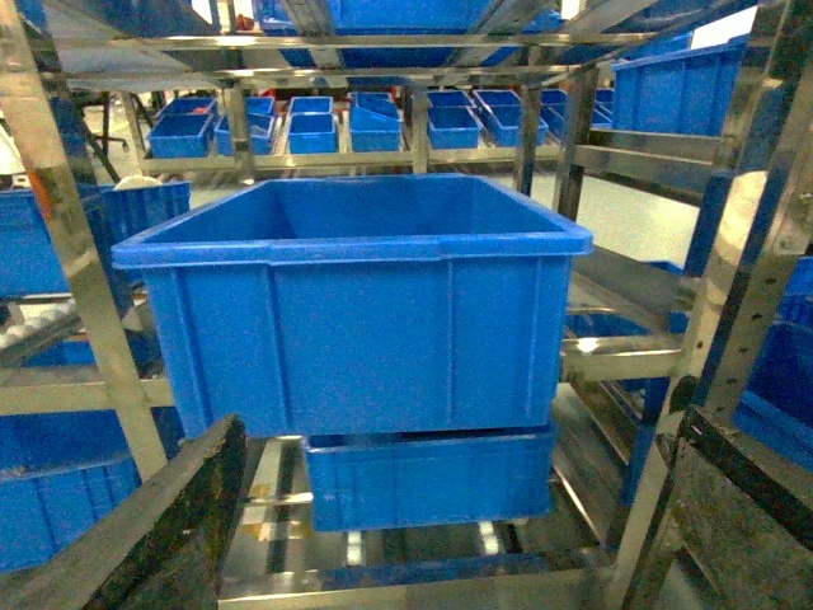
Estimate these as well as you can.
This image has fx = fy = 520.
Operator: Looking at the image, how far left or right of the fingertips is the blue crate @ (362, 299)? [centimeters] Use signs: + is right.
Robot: -4.8
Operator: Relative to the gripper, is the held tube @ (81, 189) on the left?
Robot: not found
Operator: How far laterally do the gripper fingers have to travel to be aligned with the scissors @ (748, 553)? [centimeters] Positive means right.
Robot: no scissors in this image
